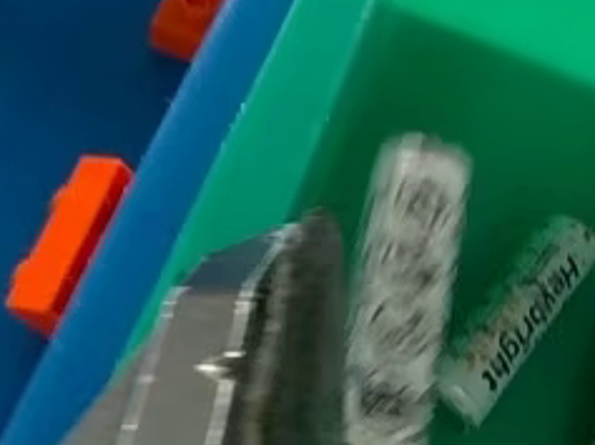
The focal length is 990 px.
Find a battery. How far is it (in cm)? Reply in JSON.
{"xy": [505, 330], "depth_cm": 19.3}
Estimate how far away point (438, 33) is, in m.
0.23
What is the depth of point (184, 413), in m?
0.06
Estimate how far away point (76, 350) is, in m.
0.12
